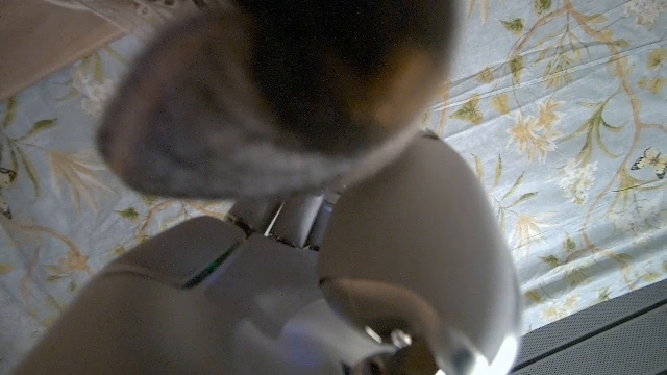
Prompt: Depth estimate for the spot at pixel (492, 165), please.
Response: 42.5 cm.

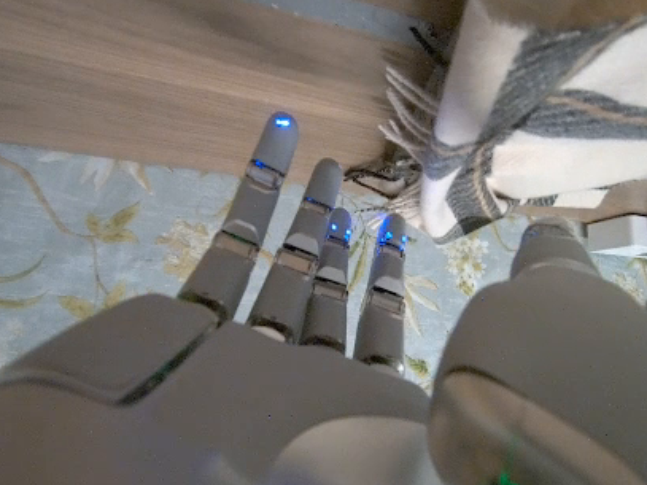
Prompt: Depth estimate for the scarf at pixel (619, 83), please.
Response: 13.5 cm.

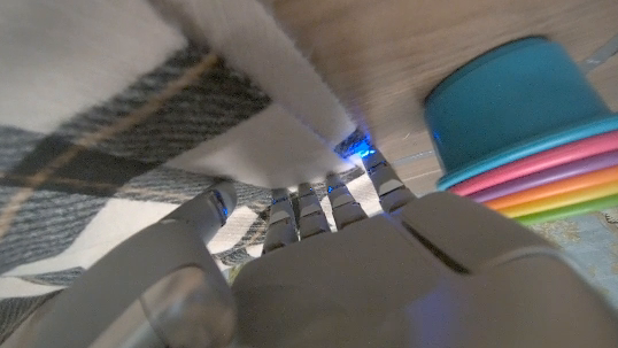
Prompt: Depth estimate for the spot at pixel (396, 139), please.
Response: 19.1 cm.

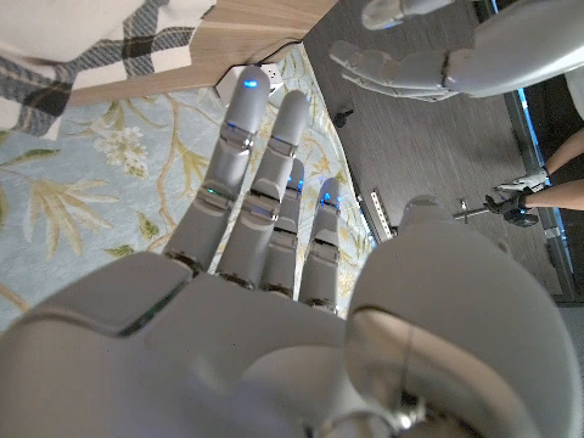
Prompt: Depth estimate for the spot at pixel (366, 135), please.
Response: 180.3 cm.

